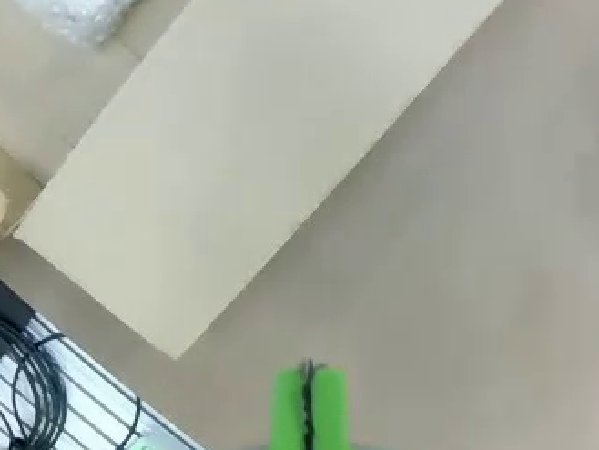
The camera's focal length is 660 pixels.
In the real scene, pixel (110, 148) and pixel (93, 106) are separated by 11 centimeters, point to point.
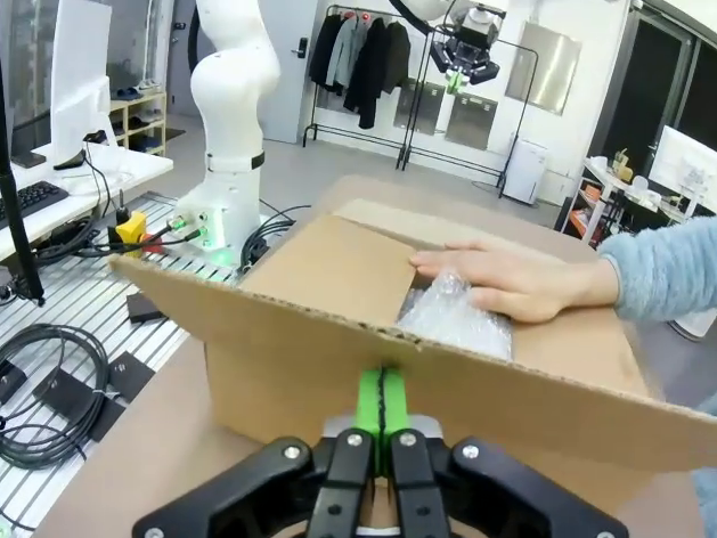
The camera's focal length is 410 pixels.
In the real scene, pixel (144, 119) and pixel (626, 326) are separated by 348 centimeters, point to point.
